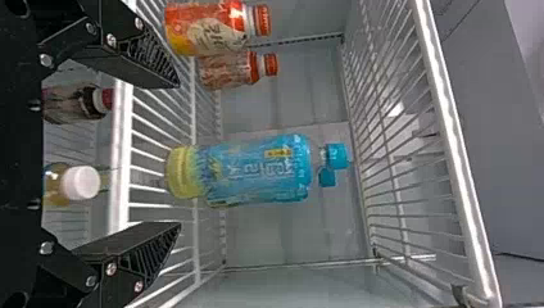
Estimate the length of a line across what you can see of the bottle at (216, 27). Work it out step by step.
Actual size: about 12.7 cm
Edges: (166, 30), (270, 25)
Size in pixels = sqrt((270 - 166)^2 + (30 - 25)^2) = 104 px
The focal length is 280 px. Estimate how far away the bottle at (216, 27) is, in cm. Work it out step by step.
Depth = focal length * actual size / size in pixels = 280 * 12.7 / 104 = 34.2 cm
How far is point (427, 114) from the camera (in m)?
0.571
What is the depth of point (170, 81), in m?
0.161
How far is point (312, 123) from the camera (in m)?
0.608
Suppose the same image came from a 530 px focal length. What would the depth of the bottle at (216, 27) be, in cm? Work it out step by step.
Depth = focal length * actual size / size in pixels = 530 * 12.7 / 104 = 64.7 cm
